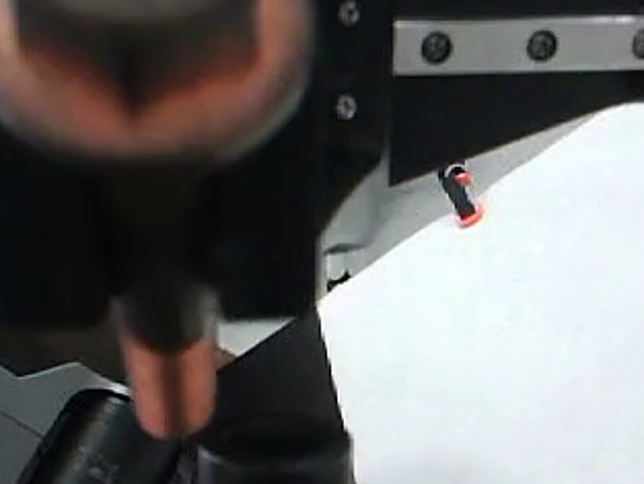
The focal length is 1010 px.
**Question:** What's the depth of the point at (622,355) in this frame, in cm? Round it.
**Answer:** Close to 55 centimeters.

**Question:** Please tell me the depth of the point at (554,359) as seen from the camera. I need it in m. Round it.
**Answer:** Roughly 0.58 meters from the viewpoint.

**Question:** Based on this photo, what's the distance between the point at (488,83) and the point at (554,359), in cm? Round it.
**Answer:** ~43 centimeters

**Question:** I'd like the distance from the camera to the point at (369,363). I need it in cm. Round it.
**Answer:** Maybe 68 centimeters.

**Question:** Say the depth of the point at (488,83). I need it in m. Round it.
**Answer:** Depth: 0.17 meters.

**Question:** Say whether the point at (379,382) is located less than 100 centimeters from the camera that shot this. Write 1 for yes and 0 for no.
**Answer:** 1

